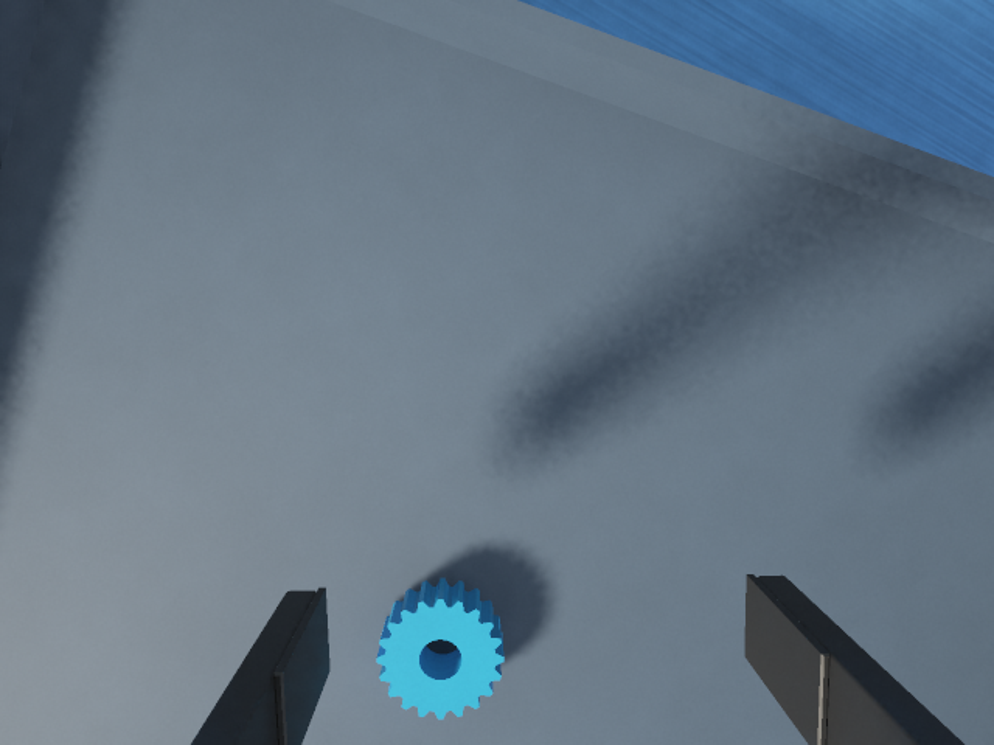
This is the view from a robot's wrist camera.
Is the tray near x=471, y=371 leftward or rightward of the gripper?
Left
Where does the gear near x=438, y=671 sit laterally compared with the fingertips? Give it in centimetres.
Left 2.1 centimetres
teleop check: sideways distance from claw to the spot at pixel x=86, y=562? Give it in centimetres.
Left 10.5 centimetres
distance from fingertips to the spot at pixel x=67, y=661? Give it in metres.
0.120 metres
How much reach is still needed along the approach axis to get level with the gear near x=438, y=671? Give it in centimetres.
2.9 centimetres
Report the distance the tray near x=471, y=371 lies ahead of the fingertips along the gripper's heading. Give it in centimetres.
3.8 centimetres
